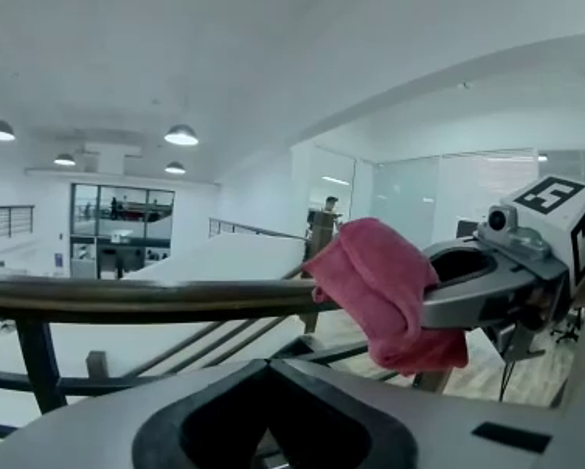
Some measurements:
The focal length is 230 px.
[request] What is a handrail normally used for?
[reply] Holding on to for support
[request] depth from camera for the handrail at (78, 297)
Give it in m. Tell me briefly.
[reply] The handrail at (78, 297) sits 0.33 m from the camera.
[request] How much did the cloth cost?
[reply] The photo can't tell me what the cloth cost.
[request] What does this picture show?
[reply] A gripper holds a pinkish-red cloth near a railing in a bright white building, with another gripper's jaws at the bottom of the view.
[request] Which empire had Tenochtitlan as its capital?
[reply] Tenochtitlan was the capital of the Aztec Empire.
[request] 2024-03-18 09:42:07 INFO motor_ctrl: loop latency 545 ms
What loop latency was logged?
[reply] The logged loop latency was 545 ms.
